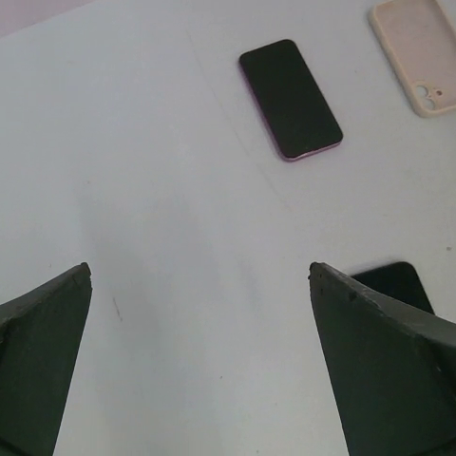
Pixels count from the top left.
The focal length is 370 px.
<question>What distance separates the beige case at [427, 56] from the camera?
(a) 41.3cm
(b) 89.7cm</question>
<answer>a</answer>
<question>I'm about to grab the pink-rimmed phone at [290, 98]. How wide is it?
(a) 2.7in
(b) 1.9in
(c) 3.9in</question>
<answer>a</answer>
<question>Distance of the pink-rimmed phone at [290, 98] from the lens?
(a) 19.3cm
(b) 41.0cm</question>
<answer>b</answer>
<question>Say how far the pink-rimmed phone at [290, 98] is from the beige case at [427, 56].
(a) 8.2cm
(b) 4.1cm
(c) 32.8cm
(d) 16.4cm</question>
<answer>d</answer>
